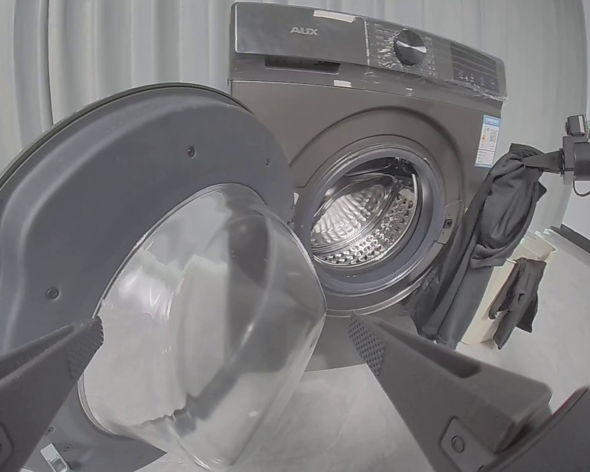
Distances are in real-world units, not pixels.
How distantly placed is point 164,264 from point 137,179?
0.075m

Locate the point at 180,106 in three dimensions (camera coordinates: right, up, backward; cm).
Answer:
(-7.4, 8.7, -14.8)

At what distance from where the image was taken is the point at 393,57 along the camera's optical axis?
0.382 meters

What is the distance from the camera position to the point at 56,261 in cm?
9.8

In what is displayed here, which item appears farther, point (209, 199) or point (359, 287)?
point (359, 287)

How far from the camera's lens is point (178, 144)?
0.511 ft

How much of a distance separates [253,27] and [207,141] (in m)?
0.268

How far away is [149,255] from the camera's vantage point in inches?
6.49

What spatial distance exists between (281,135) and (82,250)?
1.171 ft

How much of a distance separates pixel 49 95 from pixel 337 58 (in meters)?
0.973

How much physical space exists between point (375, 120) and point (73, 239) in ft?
1.568

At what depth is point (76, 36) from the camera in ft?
1.667

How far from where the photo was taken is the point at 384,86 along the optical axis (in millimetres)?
407

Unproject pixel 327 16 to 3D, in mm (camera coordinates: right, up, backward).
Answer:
(73, 339, -334)

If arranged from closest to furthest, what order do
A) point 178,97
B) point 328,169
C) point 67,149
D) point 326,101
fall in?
1. point 67,149
2. point 178,97
3. point 326,101
4. point 328,169

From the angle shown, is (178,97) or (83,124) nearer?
(83,124)

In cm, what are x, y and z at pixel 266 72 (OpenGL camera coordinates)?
(-3.3, 25.0, -35.4)

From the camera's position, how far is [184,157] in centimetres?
16.6

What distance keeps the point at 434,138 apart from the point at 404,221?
0.238 metres

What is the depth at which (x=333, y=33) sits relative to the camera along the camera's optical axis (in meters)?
0.344

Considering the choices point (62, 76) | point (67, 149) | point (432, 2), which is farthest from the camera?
point (432, 2)

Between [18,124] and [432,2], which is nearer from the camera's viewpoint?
[18,124]

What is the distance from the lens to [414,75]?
40.8cm
